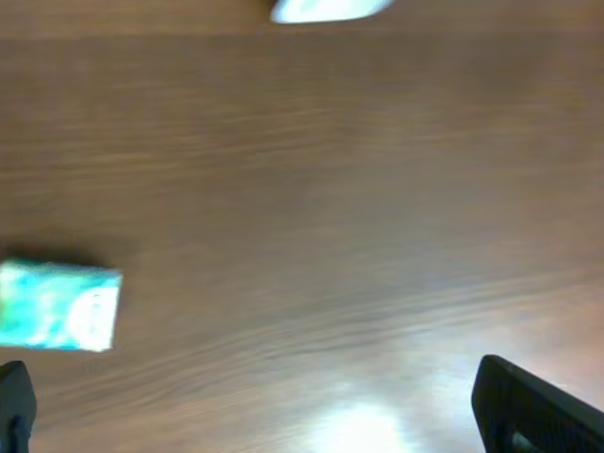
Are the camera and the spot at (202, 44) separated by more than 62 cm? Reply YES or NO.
NO

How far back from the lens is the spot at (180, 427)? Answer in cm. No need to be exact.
It's roughly 35 cm from the lens.

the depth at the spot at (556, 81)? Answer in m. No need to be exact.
It's about 0.47 m away.

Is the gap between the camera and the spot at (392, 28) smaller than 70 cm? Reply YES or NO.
YES

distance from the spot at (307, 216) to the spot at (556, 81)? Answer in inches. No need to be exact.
It's about 12 in.

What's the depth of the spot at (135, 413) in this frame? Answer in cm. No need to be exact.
Around 33 cm.

